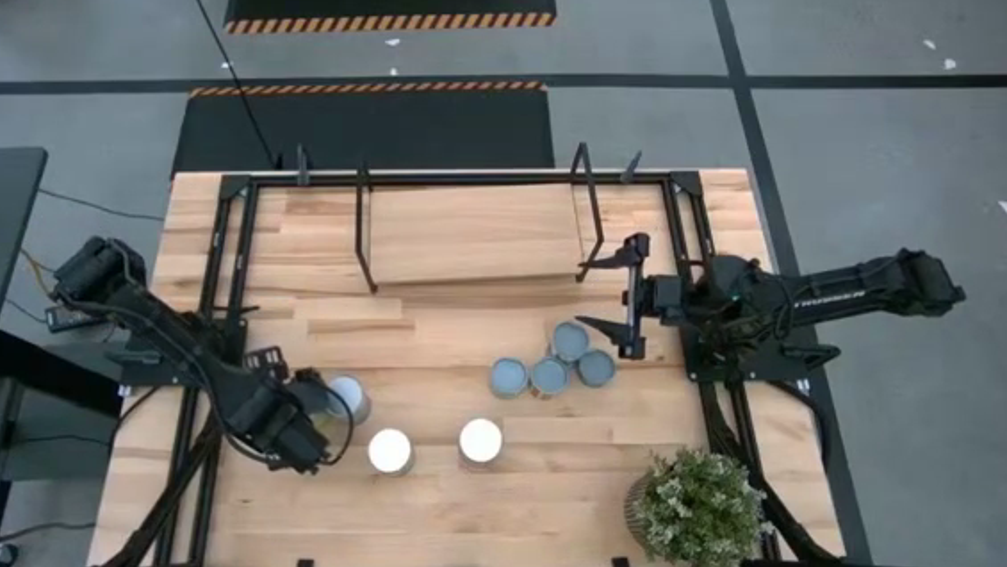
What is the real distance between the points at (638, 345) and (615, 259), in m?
0.125
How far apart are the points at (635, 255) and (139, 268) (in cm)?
65.3
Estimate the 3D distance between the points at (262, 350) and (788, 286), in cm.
77.8
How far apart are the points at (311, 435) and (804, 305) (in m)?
0.711
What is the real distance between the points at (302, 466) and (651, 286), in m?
0.532
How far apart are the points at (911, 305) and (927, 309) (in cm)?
2.1
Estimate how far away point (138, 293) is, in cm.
64.2
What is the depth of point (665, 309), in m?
0.746
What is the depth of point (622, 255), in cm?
81.0
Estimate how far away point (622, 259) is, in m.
0.809
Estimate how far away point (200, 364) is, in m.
0.667
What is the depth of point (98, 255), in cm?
67.3
